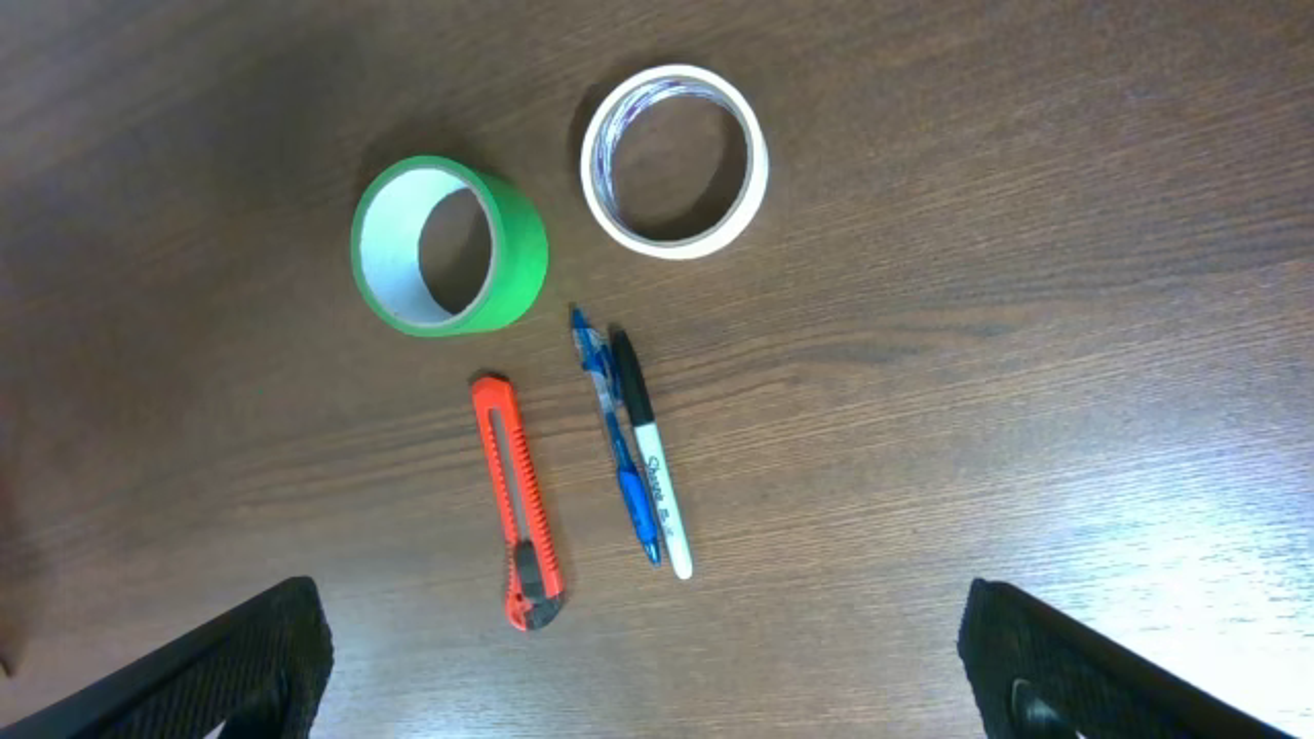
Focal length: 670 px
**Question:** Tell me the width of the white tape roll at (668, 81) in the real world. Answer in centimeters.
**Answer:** approx. 9.2 centimeters

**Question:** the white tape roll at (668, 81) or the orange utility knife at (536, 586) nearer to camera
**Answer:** the white tape roll

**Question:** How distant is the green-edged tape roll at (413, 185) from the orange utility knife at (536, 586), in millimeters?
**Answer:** approx. 231 millimeters

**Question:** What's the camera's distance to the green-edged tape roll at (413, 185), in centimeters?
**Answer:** approx. 35.2 centimeters

